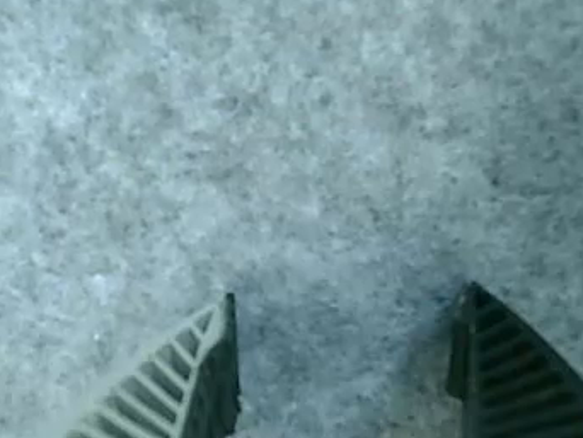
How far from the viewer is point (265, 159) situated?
4.40 inches

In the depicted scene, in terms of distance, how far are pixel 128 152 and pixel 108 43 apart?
0.051ft

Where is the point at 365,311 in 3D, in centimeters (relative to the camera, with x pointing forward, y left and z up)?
(11.7, -1.1, -1.4)

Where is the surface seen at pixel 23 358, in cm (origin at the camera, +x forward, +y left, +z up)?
(12.4, 4.2, -2.2)

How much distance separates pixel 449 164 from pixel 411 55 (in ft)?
0.05

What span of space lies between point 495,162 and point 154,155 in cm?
5.0

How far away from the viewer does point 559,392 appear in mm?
91

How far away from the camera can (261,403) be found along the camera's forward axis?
121 millimetres

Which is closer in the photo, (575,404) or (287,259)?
(575,404)

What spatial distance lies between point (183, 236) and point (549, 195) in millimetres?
54

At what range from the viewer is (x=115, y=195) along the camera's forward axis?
0.382 feet

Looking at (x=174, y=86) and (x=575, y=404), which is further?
(x=174, y=86)

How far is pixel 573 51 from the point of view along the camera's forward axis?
104 millimetres

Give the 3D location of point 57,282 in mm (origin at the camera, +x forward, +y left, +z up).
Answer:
(121, 36, -10)

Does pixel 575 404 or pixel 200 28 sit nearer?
pixel 575 404

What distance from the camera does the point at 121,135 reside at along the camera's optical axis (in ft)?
0.37

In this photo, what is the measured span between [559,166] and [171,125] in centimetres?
5.6

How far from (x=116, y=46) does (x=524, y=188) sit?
0.06 m

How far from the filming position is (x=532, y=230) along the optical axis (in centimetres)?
11.2

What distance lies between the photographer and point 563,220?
0.11 m

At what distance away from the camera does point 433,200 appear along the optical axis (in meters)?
0.11
